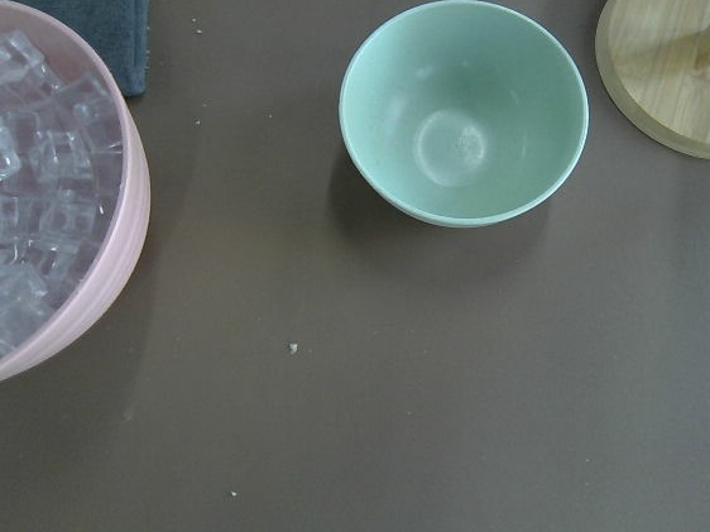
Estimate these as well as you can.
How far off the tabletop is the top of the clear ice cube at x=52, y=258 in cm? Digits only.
6.3
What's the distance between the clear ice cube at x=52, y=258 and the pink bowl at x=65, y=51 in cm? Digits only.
10.5
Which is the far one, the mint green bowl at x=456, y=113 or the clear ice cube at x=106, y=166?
mint green bowl
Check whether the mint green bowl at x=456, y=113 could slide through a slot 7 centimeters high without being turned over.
yes
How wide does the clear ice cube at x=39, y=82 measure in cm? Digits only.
2.2
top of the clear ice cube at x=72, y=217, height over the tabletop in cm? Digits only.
6.1
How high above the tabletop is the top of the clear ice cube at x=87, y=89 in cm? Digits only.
8.9
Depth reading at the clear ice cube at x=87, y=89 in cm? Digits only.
29.1
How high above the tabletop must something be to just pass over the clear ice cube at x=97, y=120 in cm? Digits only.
9.1
